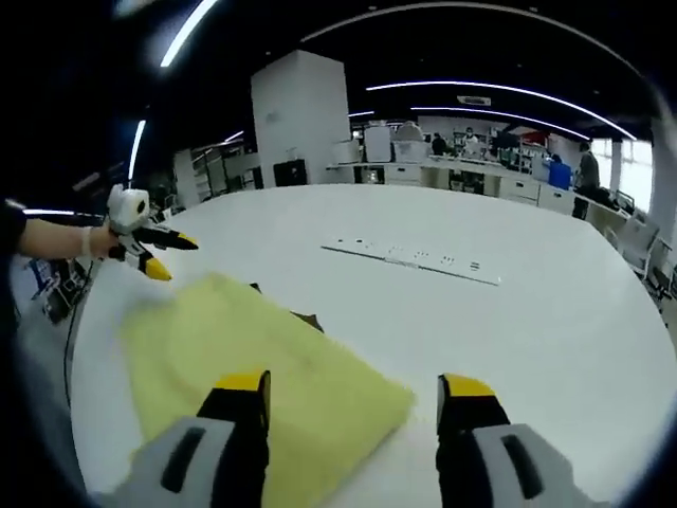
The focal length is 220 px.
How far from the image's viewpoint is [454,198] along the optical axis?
670 mm

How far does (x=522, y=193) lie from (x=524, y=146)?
3.974 metres

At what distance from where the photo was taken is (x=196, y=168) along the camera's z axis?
4.453m

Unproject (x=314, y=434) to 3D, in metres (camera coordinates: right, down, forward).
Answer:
(-0.025, 0.111, 0.120)

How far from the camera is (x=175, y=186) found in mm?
4088

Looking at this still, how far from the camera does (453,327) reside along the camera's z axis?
0.203 m

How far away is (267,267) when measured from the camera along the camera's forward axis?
1.149 ft

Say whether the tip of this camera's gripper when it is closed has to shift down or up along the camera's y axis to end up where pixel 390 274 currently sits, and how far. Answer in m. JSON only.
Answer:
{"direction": "up", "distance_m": 0.050}

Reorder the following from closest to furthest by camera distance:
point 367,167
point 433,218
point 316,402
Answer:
point 316,402, point 433,218, point 367,167

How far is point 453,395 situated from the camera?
0.252 feet

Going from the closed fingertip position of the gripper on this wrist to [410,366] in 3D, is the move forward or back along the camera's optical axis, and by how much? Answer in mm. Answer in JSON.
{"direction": "forward", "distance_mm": 43}

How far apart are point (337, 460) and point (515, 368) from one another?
0.534 ft

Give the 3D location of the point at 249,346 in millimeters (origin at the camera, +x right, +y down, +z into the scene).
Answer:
(-103, 77, 199)

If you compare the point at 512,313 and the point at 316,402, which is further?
the point at 512,313

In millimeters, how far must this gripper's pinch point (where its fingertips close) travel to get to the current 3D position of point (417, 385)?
60

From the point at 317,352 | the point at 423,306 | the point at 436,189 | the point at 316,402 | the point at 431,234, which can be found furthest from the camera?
the point at 436,189

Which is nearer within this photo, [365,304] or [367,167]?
[365,304]

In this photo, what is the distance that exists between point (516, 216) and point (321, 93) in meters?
2.925

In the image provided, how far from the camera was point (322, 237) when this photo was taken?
43.9cm

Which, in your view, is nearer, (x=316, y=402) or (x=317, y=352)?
(x=316, y=402)

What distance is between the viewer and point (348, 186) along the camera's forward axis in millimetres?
947

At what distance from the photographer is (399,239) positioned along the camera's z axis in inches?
15.66

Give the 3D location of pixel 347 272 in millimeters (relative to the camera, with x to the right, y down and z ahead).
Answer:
(-5, 3, 313)

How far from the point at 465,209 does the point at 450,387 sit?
0.596m

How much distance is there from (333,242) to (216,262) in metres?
0.243

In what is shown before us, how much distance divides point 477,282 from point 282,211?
60.8 centimetres

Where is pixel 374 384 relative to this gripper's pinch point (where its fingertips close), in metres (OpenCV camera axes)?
(0.007, 0.032, 0.027)
